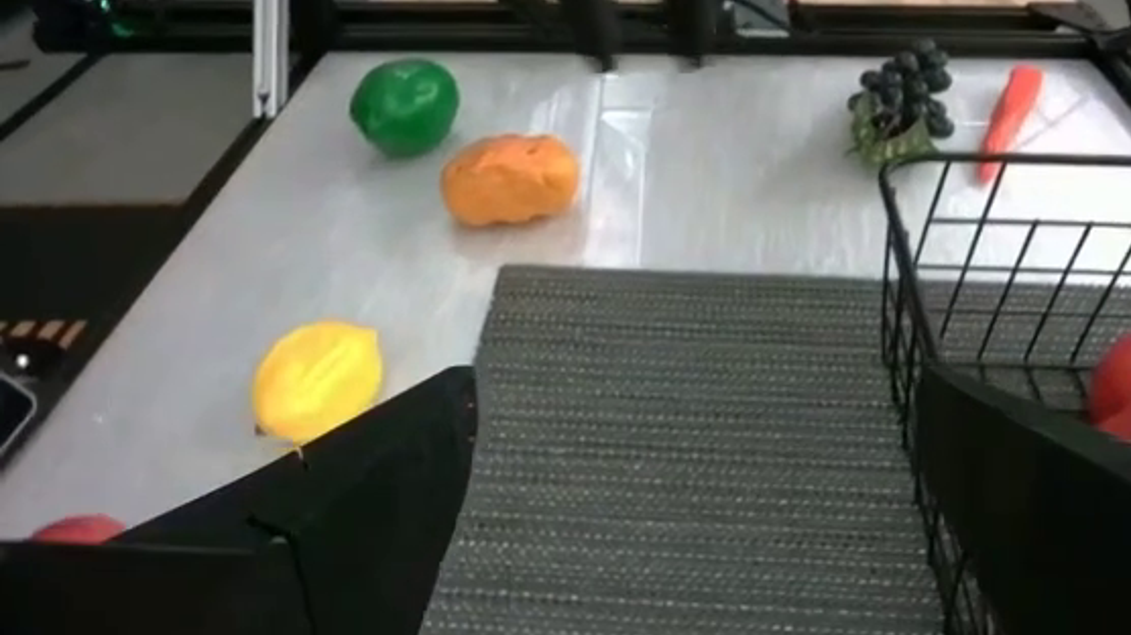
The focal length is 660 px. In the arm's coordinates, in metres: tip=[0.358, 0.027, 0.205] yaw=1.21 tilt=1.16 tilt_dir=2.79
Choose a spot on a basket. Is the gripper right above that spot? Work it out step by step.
Basket: at (1058, 314)
Spot straight below the gripper: below the image
Error right in the image ≈ 0.214 m
Error up in the image ≈ 0.183 m
Image right, in the arm's axes = (cos(yaw), sin(yaw)) = (cos(1.21), sin(1.21)) = (0.353, 0.936)
Image up, in the arm's axes = (-sin(yaw), cos(yaw)) = (-0.936, 0.353)
Move = error right * image right + error up * image up = 0.214 * (0.353, 0.936) + 0.183 * (-0.936, 0.353) = (-0.096, 0.265) m
New position = tip + move = (0.358, 0.027) + (-0.096, 0.265) = (0.262, 0.292) m
Length of the move = sqrt((-0.096)^2 + 0.265^2) = 0.282 m
Lined up (within 0.02 m)? 0.282 >= 0.02, so no
